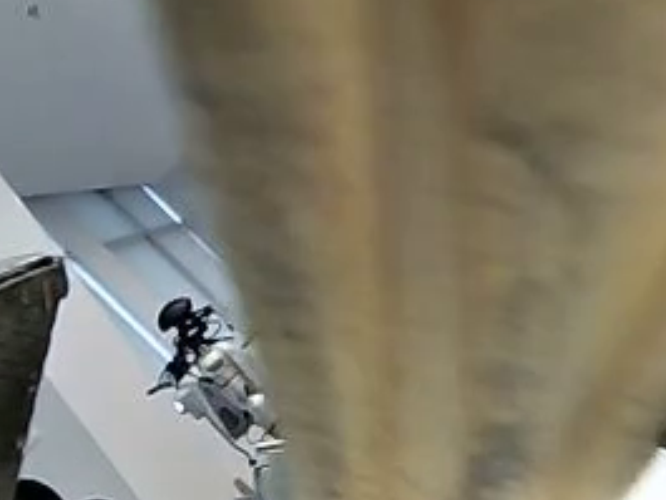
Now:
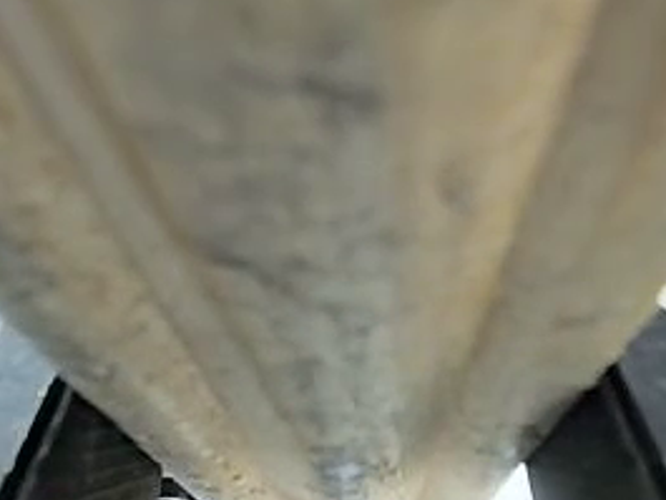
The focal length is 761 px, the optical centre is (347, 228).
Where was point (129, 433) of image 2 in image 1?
on the gripper
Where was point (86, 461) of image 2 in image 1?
on the gripper
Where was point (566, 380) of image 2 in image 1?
on the gripper
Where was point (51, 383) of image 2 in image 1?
on the gripper
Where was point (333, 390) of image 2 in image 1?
moved
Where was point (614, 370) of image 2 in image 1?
on the gripper
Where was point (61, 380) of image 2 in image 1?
on the gripper
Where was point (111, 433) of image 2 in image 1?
on the gripper
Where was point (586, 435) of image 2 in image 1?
on the gripper
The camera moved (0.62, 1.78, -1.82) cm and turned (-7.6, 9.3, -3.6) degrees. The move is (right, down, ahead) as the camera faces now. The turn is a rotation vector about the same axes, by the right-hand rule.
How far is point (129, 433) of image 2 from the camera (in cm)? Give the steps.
Same point in image 1: it moves with the camera, so can't triangulate
Depth by eye ≈ 7.3 cm
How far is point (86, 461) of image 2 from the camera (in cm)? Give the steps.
Same point in image 1: it moves with the camera, so can't triangulate
Depth by eye ≈ 6.7 cm
